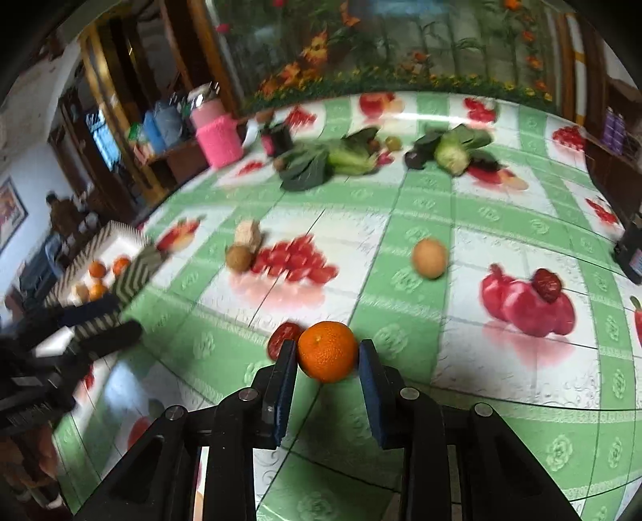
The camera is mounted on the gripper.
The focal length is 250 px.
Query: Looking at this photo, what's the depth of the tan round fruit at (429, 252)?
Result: 0.150 m
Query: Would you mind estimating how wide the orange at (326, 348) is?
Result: 0.028 m
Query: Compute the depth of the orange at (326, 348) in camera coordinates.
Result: 0.109 m
